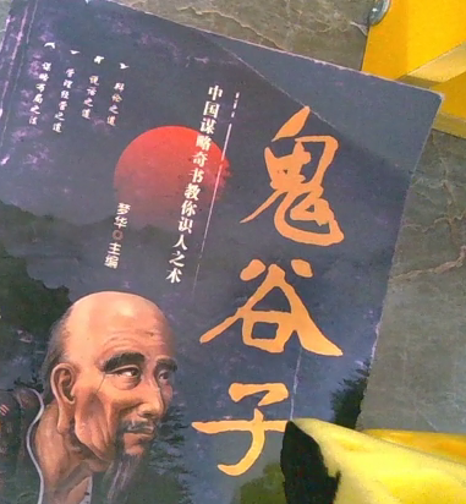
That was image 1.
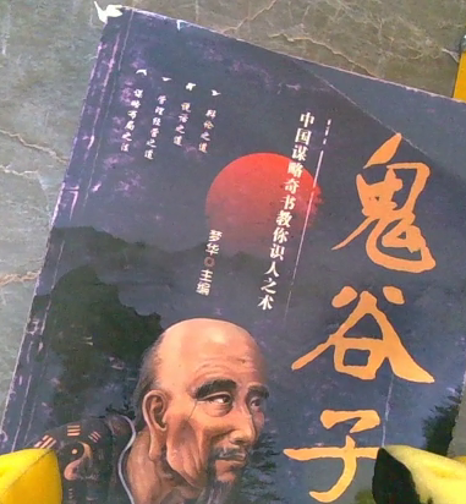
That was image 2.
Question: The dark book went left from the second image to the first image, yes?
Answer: yes

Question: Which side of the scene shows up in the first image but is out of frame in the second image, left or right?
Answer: right

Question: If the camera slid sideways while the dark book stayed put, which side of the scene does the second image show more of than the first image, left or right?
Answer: left

